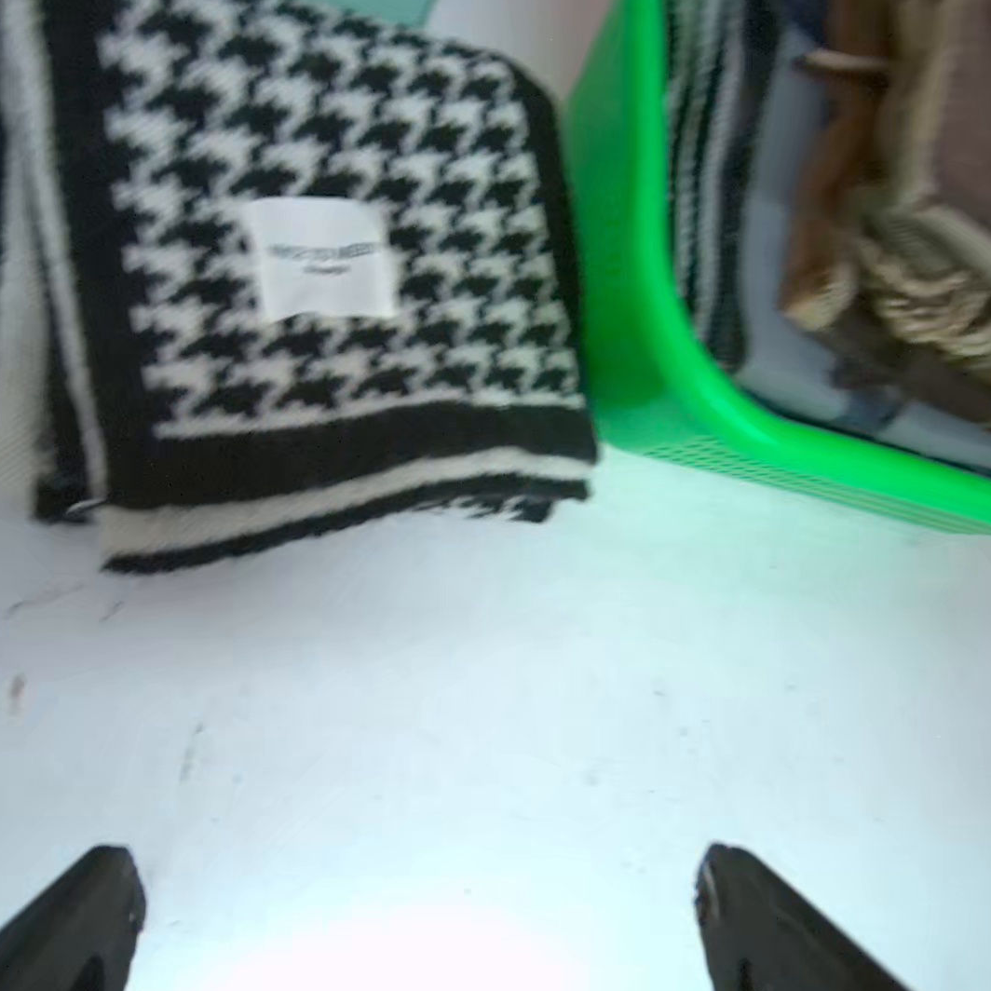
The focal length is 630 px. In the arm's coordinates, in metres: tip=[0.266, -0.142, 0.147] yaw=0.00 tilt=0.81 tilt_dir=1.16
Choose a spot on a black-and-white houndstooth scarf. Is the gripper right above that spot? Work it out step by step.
Black-and-white houndstooth scarf: pixel (293, 263)
Spot straight below the gripper: (262, 785)
Error right in the picture: about -0.007 m, after correcting for the viewing angle (in raw pixels, the point is right of the landing spot)
Error up in the picture: about 0.160 m
Picture right, in the arm's axes = (cos(yaw), sin(yaw)) = (cos(0.00), sin(0.00)) = (1.000, 0.000)
Picture up, in the arm's axes = (-sin(yaw), cos(yaw)) = (0.000, 1.000)
Move = error right * picture right + error up * picture up = -0.007 * (1.000, 0.000) + 0.160 * (0.000, 1.000) = (-0.007, 0.160) m
Goal = tip + move = (0.266, -0.142) + (-0.007, 0.160) = (0.259, 0.018) m
Distance to move = sqrt((-0.007)^2 + 0.160^2) = 0.160 m
Lined up (within 0.02 m)? 0.160 >= 0.02, so no
